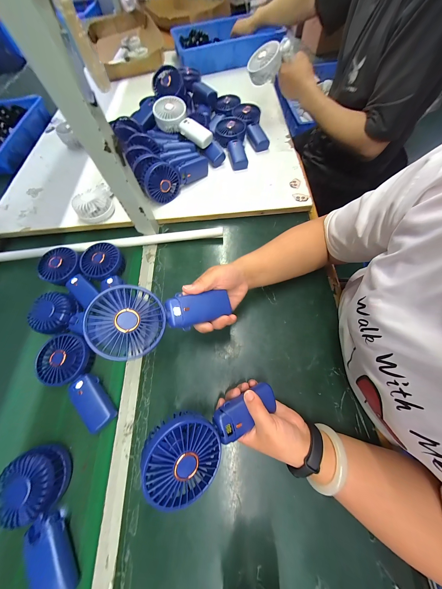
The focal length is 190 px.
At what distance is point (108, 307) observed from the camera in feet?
0.736

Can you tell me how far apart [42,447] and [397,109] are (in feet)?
3.168

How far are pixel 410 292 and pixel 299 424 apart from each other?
212 mm

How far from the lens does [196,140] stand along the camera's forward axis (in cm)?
52.1

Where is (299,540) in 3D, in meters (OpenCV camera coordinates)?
(0.105, 0.328, 0.256)

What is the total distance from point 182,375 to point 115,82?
1155 mm

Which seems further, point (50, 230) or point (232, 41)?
point (232, 41)

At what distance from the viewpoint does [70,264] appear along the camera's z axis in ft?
1.415

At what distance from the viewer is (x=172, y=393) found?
0.340 metres

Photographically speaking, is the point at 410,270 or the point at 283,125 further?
the point at 283,125

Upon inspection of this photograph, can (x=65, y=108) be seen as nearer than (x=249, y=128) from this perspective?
Yes

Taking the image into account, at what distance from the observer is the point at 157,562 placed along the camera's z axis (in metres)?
0.257

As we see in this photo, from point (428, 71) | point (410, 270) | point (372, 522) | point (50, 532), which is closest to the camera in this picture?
point (410, 270)

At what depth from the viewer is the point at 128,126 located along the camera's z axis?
0.504 metres

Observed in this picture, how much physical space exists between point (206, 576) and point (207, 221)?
0.612m

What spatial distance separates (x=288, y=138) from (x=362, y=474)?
0.776 m

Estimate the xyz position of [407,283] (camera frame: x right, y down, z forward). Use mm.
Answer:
(194, -11, 199)

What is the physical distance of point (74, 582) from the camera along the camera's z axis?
24.8 centimetres

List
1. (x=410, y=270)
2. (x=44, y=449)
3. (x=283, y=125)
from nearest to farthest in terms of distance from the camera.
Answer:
(x=410, y=270), (x=44, y=449), (x=283, y=125)

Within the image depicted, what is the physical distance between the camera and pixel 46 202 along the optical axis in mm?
531

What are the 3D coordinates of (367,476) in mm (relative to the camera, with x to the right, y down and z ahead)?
(184, 228, 241)

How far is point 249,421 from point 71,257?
48.9 cm

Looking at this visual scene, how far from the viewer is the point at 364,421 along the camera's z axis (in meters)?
0.310
